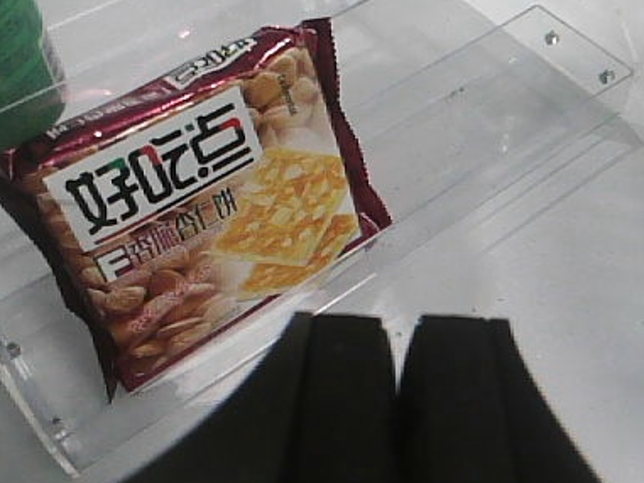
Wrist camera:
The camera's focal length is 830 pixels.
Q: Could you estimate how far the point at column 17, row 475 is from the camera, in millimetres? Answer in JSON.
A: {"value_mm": 369}
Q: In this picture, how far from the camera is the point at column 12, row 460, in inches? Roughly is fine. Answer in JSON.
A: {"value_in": 15}
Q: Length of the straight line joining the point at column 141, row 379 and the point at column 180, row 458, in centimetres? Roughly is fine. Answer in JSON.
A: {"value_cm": 29}
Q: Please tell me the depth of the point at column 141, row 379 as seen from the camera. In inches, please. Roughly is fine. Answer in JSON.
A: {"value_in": 14}
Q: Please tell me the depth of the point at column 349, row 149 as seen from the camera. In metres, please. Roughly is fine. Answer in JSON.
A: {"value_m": 0.37}
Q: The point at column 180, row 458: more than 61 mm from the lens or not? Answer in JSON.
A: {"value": true}
